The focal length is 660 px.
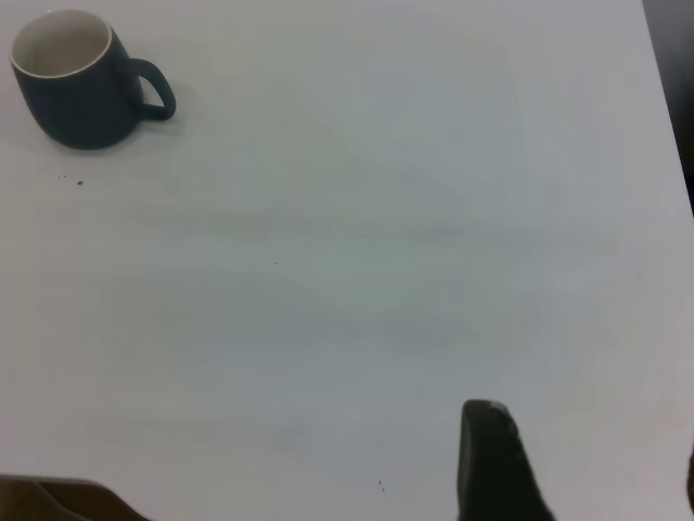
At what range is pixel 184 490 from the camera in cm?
45.4

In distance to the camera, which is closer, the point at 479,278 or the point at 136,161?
the point at 479,278

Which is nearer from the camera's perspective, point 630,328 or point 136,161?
point 630,328

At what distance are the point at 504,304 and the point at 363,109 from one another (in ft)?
0.736

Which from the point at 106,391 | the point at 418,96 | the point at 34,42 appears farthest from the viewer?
the point at 418,96

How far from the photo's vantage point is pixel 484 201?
56.0 centimetres

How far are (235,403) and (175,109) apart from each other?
27.3cm

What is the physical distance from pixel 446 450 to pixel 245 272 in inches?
8.11

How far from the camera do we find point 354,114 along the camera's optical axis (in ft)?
1.985

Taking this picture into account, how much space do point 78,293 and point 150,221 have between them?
81 mm

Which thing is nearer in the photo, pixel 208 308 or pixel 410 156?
pixel 208 308

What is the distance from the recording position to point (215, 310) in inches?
20.27

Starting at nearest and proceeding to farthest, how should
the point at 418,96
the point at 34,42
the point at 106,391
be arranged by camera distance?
1. the point at 106,391
2. the point at 34,42
3. the point at 418,96

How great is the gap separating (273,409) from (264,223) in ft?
0.522

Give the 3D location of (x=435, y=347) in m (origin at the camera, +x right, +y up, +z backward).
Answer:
(0.071, -0.062, -0.500)

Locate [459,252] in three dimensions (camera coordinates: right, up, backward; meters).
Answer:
(0.096, 0.011, -0.537)

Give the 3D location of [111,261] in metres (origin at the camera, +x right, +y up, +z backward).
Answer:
(-0.186, 0.004, -0.536)

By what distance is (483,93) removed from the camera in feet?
2.017

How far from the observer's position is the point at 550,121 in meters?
0.599

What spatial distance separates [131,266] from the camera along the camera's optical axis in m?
0.534

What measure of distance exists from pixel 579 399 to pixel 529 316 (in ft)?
0.232

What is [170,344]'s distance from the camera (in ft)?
1.650

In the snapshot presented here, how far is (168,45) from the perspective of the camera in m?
0.646
